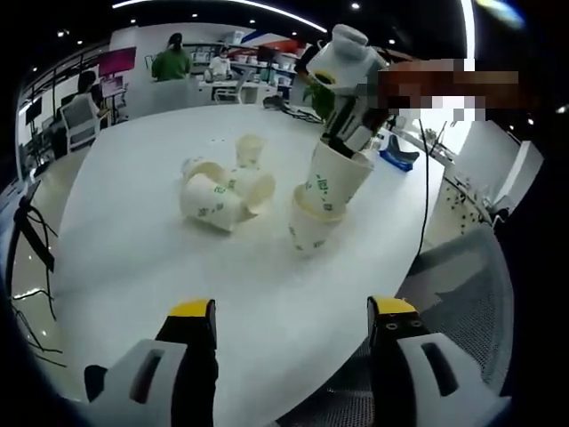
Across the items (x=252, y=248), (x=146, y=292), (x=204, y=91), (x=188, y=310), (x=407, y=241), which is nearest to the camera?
(x=188, y=310)

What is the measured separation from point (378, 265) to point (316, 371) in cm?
20.5

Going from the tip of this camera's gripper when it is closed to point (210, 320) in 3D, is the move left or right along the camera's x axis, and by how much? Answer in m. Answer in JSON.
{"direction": "left", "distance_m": 0.040}

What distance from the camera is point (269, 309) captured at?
0.21m

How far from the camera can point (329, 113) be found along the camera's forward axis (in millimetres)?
760

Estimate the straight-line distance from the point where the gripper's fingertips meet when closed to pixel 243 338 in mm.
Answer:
114

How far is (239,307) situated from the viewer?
201 mm

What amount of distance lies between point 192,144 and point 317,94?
600 millimetres

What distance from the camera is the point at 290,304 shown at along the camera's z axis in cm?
21.8

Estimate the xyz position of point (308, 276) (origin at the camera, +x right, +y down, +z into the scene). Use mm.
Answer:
(27, 89, 255)

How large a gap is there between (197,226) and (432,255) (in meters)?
0.47

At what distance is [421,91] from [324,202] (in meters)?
0.19

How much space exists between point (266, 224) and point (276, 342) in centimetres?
18.8

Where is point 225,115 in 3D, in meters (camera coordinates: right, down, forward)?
(-0.305, -0.463, 0.770)

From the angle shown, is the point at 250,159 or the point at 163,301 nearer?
the point at 163,301

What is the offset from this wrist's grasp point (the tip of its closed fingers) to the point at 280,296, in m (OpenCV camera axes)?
(-0.009, 0.056, 0.100)

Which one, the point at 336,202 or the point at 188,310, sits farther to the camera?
the point at 336,202

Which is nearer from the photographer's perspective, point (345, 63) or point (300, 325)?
point (345, 63)

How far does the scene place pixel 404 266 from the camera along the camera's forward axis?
30.3cm

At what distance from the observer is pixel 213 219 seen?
0.25 m

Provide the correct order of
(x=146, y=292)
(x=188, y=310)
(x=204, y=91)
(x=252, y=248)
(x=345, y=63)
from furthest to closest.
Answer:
(x=204, y=91) > (x=252, y=248) > (x=146, y=292) > (x=345, y=63) > (x=188, y=310)

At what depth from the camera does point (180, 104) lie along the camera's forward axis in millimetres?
808

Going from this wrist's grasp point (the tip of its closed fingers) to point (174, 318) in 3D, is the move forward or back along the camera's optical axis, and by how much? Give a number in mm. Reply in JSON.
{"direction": "back", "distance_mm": 49}

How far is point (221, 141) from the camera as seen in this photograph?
0.52 m

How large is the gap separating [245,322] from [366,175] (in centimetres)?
21.7

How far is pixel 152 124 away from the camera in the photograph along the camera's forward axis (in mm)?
582

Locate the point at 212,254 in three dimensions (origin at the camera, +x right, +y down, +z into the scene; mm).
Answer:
(-110, 59, 246)
